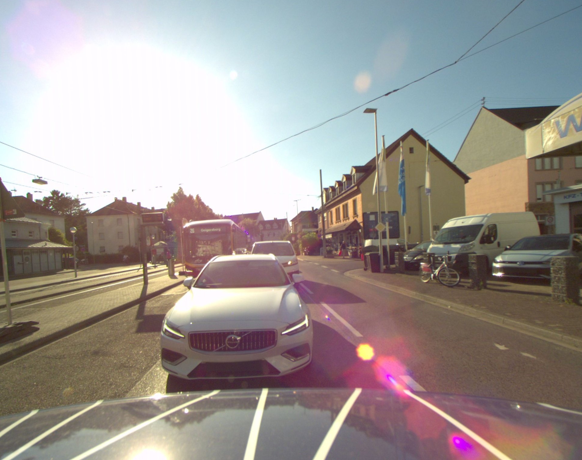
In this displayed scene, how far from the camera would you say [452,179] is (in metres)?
31.4

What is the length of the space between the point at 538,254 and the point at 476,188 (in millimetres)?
34320

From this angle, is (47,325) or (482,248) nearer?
(47,325)

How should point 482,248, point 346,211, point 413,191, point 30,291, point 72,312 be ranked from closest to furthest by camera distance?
point 72,312 → point 482,248 → point 30,291 → point 413,191 → point 346,211

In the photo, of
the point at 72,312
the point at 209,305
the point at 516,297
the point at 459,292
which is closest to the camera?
the point at 209,305

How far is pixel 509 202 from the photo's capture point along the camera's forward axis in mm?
34393

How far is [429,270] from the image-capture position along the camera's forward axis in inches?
399

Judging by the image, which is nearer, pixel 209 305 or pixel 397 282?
pixel 209 305

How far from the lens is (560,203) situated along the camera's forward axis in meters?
18.4

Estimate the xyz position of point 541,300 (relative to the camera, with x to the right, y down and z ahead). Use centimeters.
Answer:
(619, 180, 743)

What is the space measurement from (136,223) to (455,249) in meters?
60.7

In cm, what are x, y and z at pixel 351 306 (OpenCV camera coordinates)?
(162, 212, 763)

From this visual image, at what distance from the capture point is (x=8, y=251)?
73.7ft

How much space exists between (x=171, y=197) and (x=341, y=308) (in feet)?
182

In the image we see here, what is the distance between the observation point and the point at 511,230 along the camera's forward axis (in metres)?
12.1

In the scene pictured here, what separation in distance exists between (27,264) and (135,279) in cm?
1740

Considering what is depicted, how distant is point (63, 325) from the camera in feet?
18.7

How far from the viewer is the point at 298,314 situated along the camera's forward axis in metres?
3.53

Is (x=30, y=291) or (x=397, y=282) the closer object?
(x=397, y=282)

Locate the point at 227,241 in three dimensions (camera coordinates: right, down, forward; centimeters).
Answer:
(-338, 61, 1398)

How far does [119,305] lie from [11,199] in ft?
235

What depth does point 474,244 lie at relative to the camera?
36.3 ft

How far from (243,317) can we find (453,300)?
6.80 metres
